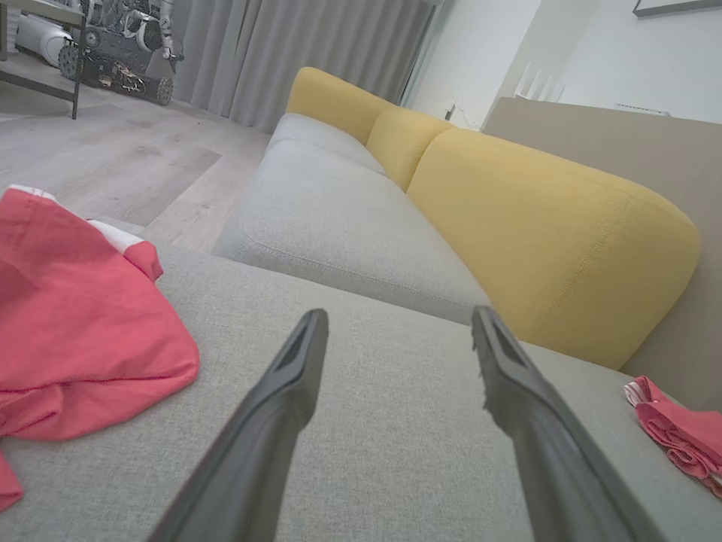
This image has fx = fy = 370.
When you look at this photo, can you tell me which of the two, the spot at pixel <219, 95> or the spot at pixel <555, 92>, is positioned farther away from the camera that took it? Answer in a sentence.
Looking at the spot at pixel <219, 95> and the spot at pixel <555, 92>, the one further back is the spot at pixel <219, 95>.

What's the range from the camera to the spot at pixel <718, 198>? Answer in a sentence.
In camera coordinates, the spot at pixel <718, 198> has a depth of 71 cm.

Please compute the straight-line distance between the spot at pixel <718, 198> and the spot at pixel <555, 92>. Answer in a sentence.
distance from the spot at pixel <718, 198> to the spot at pixel <555, 92> is roughly 131 cm

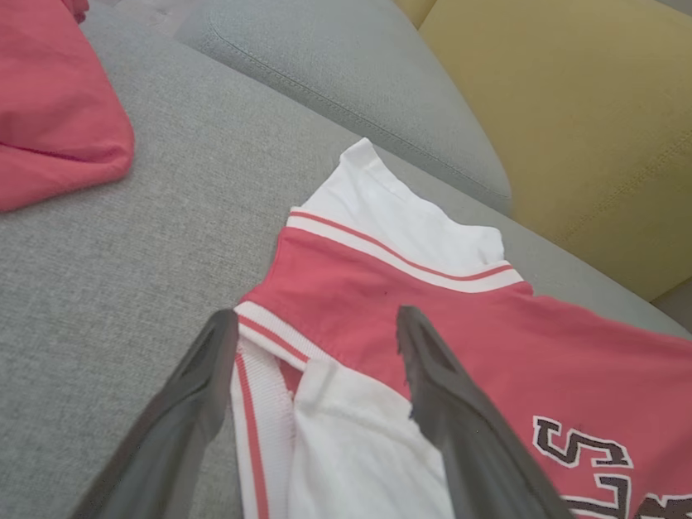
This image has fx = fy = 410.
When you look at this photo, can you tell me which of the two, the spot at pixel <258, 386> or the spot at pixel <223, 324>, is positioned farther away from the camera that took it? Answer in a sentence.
Looking at the spot at pixel <258, 386> and the spot at pixel <223, 324>, the one further back is the spot at pixel <258, 386>.

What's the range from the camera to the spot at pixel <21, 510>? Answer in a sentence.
In camera coordinates, the spot at pixel <21, 510> has a depth of 9 cm.

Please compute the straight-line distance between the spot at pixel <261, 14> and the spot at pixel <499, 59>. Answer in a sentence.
distance from the spot at pixel <261, 14> to the spot at pixel <499, 59> is roughly 63 cm

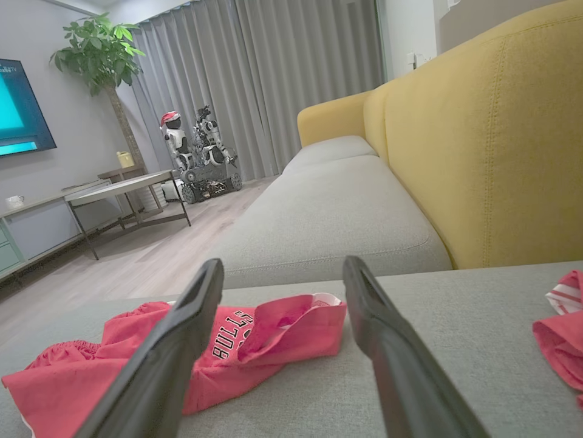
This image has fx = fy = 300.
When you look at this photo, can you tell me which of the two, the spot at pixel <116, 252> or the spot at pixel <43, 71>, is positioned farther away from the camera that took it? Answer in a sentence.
Looking at the spot at pixel <116, 252> and the spot at pixel <43, 71>, the one further back is the spot at pixel <43, 71>.

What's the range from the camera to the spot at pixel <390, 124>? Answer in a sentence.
In camera coordinates, the spot at pixel <390, 124> has a depth of 130 cm.

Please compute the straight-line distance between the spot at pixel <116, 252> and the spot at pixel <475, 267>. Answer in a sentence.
distance from the spot at pixel <116, 252> to the spot at pixel <475, 267> is roughly 237 cm

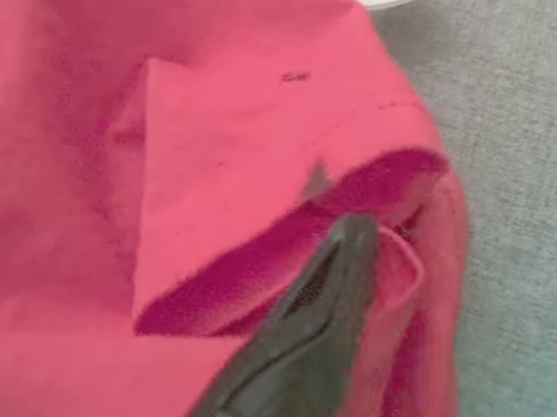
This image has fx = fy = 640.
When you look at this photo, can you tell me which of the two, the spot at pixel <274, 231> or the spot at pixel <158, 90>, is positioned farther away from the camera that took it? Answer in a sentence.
Looking at the spot at pixel <274, 231> and the spot at pixel <158, 90>, the one further back is the spot at pixel <158, 90>.

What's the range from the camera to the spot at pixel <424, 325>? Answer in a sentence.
In camera coordinates, the spot at pixel <424, 325> has a depth of 12 cm.

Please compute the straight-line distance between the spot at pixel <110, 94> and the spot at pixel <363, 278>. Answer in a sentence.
distance from the spot at pixel <110, 94> to the spot at pixel <363, 278> is roughly 8 cm

